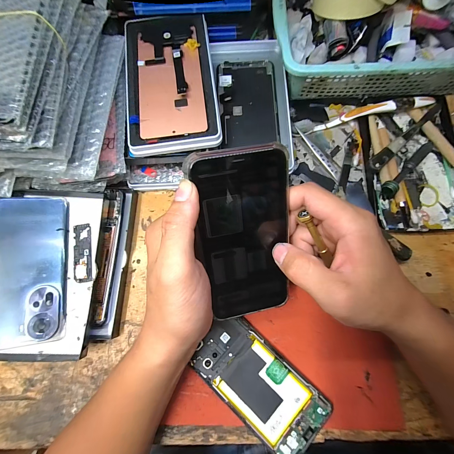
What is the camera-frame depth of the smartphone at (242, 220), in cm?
20.0
